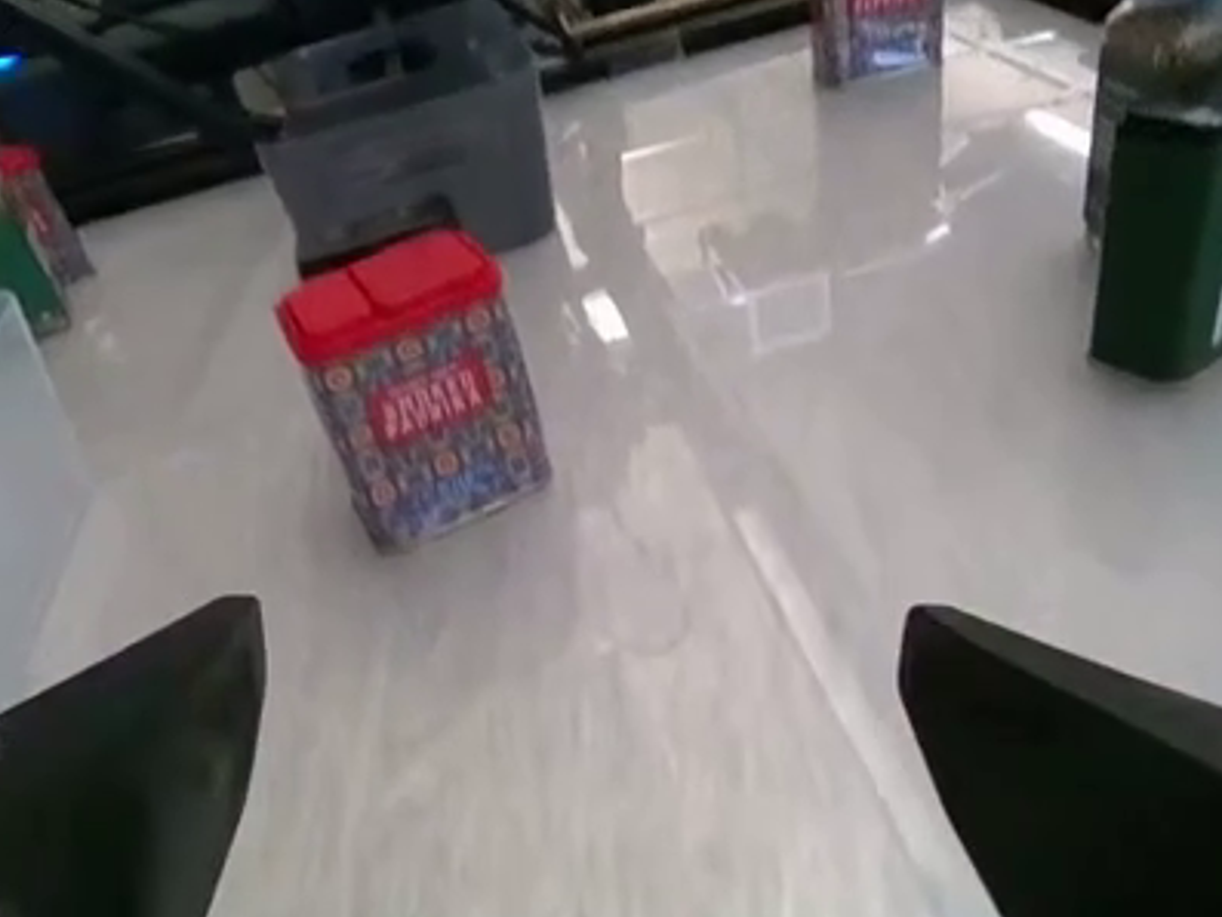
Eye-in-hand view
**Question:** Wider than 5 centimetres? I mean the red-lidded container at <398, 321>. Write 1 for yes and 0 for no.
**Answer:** 1

